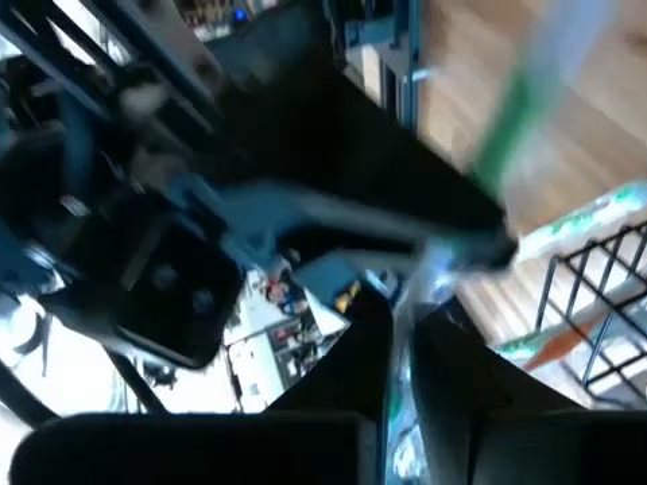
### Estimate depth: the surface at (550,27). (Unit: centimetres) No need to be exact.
28

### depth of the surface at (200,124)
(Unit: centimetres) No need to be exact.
12

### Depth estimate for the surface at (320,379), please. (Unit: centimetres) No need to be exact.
7

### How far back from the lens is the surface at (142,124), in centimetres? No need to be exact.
13

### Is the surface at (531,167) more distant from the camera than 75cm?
No.

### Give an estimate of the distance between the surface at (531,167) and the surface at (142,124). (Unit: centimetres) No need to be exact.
33

